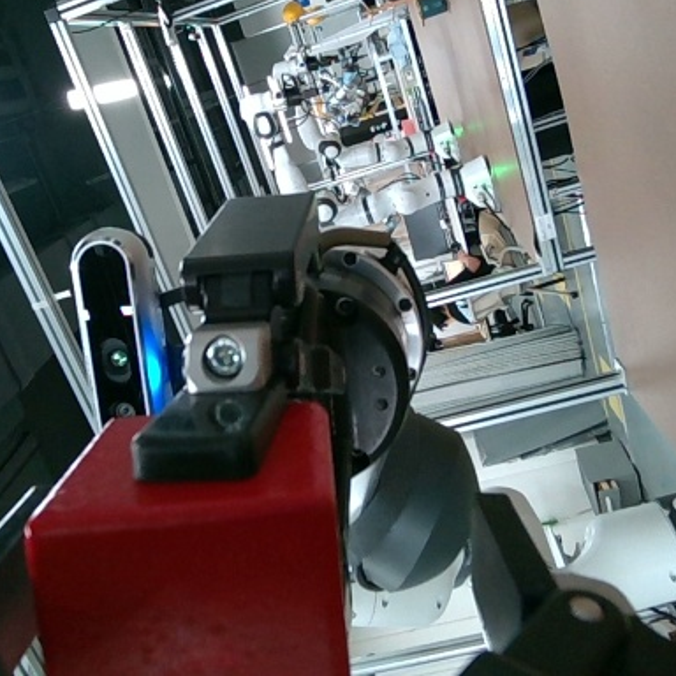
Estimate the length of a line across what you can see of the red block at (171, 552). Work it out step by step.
Physical size ≈ 4.8 cm
Endpoints: (28, 565), (338, 537)
Size in the image = √((338 - 28)² + (565 - 537)²) = 311 px
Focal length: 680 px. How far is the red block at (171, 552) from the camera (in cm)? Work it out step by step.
Distance from the camera = focal length × physical size / size in the image = 680 × 4.8 / 311 = 10.5 cm
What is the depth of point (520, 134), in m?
1.891
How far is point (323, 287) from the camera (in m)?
0.208
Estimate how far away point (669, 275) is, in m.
1.010
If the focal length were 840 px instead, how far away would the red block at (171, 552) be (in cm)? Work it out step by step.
Distance from the camera = focal length × physical size / size in the image = 840 × 4.8 / 311 = 13.0 cm
